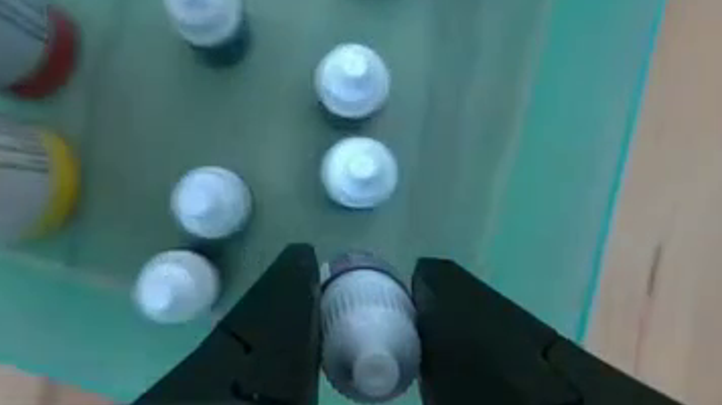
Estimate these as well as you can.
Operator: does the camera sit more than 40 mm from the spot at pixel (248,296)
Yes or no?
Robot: Yes.
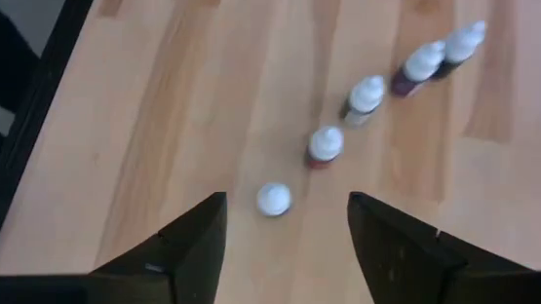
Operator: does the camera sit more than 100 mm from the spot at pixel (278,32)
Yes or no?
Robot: Yes.
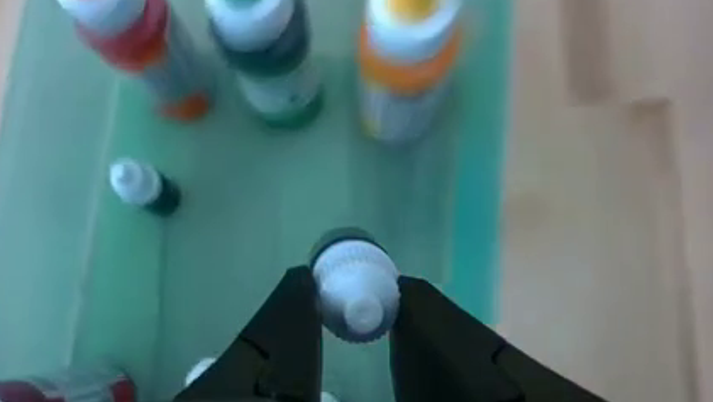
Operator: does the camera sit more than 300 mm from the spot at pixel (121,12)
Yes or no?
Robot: No.
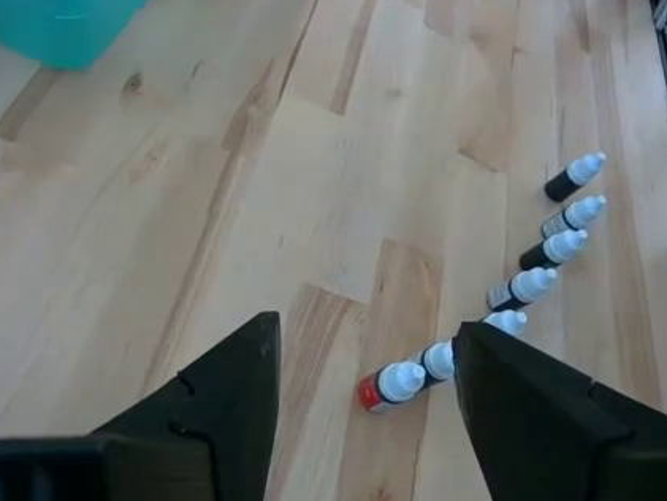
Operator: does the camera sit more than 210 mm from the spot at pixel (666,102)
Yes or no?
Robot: Yes.
